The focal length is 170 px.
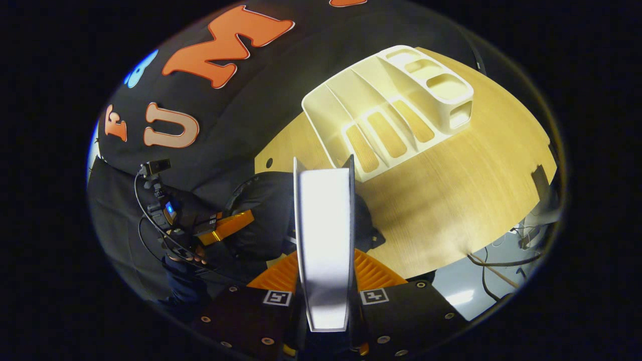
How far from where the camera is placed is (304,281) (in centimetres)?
9.5

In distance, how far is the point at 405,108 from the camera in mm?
354

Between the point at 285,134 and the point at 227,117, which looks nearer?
the point at 227,117

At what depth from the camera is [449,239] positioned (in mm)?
233

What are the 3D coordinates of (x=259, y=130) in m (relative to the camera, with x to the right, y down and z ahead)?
(-0.296, -0.293, 0.682)

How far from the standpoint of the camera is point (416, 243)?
28.1cm

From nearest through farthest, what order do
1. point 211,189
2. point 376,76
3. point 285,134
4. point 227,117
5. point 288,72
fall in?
point 376,76, point 288,72, point 227,117, point 285,134, point 211,189

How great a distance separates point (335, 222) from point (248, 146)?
2.688 feet

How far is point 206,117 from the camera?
46.9 cm

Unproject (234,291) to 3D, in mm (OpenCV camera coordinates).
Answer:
(-49, 68, 60)

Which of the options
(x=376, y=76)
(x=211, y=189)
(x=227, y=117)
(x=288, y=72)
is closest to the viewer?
(x=376, y=76)

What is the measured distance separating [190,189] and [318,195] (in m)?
1.238

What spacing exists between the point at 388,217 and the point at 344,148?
237 millimetres

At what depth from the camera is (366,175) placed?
40.2 cm

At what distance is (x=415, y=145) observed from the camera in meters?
0.325

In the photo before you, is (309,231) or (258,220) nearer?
(309,231)

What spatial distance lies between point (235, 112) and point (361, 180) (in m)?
0.563

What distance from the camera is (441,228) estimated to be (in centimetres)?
25.3

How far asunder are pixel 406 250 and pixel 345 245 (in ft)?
0.924

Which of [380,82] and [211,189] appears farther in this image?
[211,189]

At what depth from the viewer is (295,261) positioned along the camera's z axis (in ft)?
0.383

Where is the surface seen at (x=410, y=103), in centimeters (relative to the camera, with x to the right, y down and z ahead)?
(24.2, -25.3, 33.7)

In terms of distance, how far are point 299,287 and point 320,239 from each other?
0.041 metres
